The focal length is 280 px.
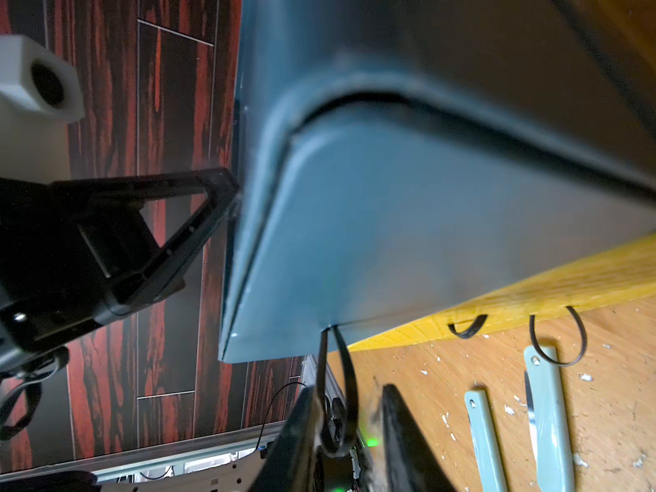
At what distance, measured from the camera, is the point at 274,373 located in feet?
2.453

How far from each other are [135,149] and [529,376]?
0.646 m

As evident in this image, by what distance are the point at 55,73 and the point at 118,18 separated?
449 mm

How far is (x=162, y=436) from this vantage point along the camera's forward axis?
0.694 meters

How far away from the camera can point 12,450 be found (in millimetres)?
596

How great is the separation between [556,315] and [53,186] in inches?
11.39

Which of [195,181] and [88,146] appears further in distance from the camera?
[88,146]

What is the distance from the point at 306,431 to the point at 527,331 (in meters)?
0.213

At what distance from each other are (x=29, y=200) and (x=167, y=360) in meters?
0.629

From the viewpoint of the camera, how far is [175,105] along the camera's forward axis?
51.6 cm

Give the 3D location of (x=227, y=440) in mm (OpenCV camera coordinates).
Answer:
(-263, 475, 737)

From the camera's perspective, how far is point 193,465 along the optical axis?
0.681m

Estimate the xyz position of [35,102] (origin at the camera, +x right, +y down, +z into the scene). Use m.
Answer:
(-0.139, -0.063, 0.137)

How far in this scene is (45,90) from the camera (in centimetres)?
14.4

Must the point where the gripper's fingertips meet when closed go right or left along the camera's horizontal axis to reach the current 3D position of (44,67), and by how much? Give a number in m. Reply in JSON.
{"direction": "left", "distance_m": 0.149}

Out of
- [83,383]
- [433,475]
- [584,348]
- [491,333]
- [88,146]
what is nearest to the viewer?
[433,475]

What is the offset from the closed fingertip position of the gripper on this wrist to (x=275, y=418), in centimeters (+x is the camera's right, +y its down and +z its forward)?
(-15.1, 40.6, 69.6)

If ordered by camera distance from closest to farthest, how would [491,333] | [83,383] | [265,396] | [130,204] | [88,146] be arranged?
[130,204] < [491,333] < [88,146] < [83,383] < [265,396]

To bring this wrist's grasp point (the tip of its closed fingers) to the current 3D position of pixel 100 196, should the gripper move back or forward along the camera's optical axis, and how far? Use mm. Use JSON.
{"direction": "forward", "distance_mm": 39}

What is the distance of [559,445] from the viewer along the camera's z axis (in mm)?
181

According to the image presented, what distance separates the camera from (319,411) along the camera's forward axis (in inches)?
3.41

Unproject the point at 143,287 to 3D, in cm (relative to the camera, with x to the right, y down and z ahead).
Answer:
(-9.1, 1.9, 14.1)

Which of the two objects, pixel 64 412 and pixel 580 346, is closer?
pixel 580 346

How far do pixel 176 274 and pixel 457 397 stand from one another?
0.275 m

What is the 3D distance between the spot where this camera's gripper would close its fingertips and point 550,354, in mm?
186

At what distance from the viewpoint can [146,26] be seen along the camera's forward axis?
0.473 m

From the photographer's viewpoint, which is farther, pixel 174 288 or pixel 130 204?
pixel 174 288
